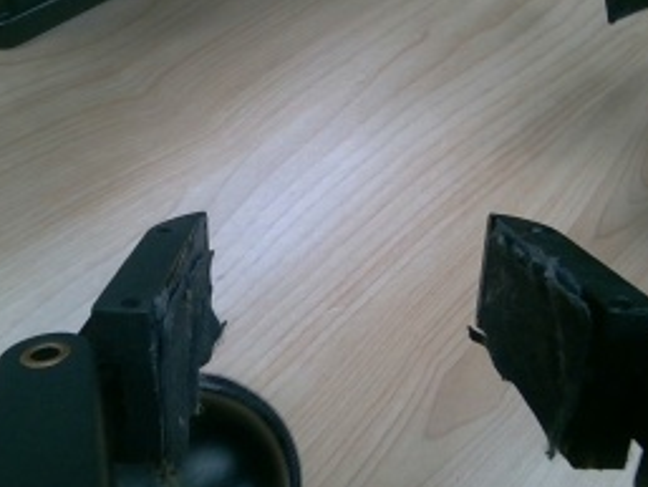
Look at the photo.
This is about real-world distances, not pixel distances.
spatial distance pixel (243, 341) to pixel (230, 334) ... 0.005 m
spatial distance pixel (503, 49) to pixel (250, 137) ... 0.150 m
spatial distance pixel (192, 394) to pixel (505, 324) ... 0.056 m
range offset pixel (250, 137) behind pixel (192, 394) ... 0.140 m
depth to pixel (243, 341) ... 0.197 m
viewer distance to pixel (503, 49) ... 0.291 m
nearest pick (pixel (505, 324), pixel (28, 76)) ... pixel (505, 324)
